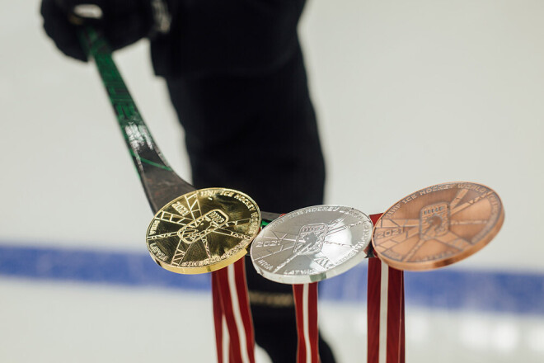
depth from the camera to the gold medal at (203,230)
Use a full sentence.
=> The distance between the lens and the gold medal at (203,230) is 54.7 centimetres.
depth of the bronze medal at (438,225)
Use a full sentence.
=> The distance between the lens and the bronze medal at (438,225) is 49.7 centimetres.
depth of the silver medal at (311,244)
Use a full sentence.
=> The distance between the lens and the silver medal at (311,244) is 52.0 centimetres.
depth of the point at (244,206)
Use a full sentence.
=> The distance between the lens and the point at (244,206) is 56.9 centimetres.
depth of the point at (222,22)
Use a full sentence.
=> The distance between the lens and the point at (222,22) is 80.6 centimetres.
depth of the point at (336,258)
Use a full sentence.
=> The distance between the lens and the point at (336,258) is 49.9 centimetres.
